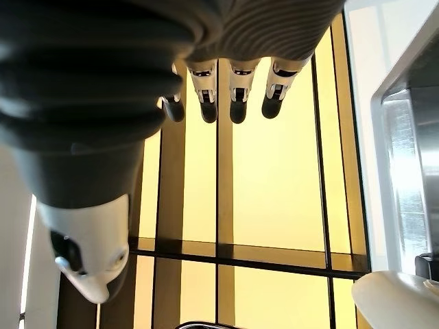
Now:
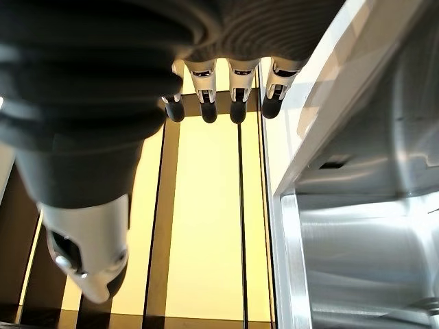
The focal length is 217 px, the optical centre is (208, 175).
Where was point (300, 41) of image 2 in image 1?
on the gripper
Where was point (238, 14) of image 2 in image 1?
on the gripper
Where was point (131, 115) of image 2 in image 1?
on the gripper
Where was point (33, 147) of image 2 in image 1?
on the gripper
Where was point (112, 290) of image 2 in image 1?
on the gripper
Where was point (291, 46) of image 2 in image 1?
on the gripper
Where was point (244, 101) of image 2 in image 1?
on the gripper
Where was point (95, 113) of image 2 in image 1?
on the gripper
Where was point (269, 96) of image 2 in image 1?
on the gripper
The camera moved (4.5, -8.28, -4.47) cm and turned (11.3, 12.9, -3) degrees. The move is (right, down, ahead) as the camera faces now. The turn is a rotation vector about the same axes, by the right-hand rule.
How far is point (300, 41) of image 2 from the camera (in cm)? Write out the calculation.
Same point in image 1: it moves with the camera, so can't triangulate
Depth by eye ~ 7.7 cm
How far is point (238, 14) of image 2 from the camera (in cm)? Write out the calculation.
Same point in image 1: it moves with the camera, so can't triangulate
Depth by eye ~ 6.6 cm
